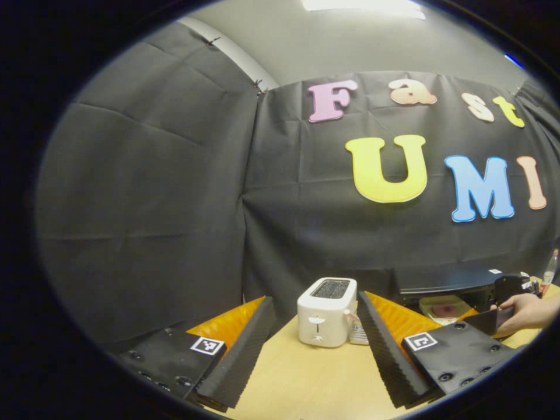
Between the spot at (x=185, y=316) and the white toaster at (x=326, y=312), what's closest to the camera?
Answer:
white toaster at (x=326, y=312)
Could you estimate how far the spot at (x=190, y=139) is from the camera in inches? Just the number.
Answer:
25.4
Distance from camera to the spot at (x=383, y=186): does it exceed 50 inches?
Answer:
no
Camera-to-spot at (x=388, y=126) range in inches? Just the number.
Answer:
26.2
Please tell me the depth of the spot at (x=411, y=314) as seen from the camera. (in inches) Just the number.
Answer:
3.1
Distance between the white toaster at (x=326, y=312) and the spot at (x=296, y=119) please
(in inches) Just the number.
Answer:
39.2
